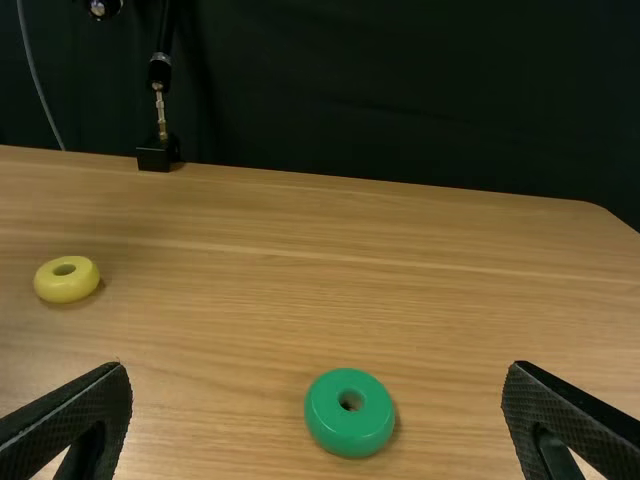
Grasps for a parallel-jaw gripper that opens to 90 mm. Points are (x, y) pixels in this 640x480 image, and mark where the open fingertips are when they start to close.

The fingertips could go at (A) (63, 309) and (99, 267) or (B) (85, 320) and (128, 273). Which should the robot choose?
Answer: A

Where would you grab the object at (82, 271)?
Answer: [[21, 298], [113, 274]]

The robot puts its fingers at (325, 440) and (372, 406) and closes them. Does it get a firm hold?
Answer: No

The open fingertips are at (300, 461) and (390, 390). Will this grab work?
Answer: Yes

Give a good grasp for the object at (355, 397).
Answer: [[289, 401], [407, 436]]

